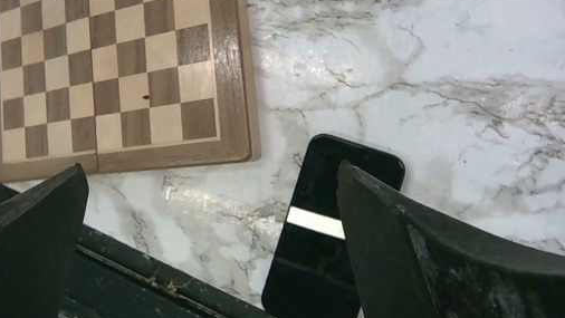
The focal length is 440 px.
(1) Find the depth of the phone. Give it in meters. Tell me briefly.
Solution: The phone sits about 0.326 m away.
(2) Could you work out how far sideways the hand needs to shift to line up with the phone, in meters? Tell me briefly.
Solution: Looks like 0.068 m right.
